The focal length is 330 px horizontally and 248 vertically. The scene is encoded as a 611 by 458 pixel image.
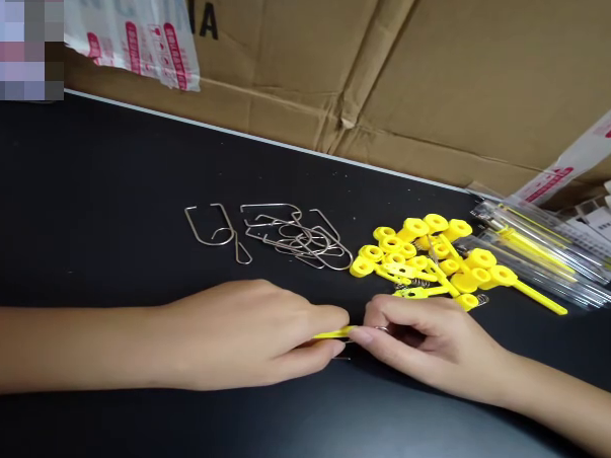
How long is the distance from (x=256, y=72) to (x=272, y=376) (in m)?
0.342

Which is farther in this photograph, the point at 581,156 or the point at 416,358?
the point at 581,156

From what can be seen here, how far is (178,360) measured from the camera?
0.156 m

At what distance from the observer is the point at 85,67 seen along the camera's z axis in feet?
1.214

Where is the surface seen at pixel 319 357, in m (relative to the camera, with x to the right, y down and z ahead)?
(0.008, 0.099, 0.190)

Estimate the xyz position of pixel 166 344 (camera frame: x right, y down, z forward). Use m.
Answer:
(-0.066, 0.072, 0.157)

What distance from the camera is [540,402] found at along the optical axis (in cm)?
19.0

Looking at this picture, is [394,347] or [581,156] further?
[581,156]

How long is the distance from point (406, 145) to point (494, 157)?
3.97 inches

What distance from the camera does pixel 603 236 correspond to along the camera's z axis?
0.353 metres

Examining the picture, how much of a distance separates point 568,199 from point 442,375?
368 mm

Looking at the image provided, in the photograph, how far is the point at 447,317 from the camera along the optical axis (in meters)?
0.191

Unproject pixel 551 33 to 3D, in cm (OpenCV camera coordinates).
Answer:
(19.3, -20.3, 26.1)

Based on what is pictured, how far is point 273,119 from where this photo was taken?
0.374 meters

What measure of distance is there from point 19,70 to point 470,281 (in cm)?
45.8

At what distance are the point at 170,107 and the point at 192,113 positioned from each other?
2.5 cm

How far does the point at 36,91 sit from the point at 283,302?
0.324 meters

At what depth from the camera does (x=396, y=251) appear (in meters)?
0.295

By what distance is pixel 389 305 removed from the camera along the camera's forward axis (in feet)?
0.649

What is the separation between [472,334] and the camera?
194 millimetres
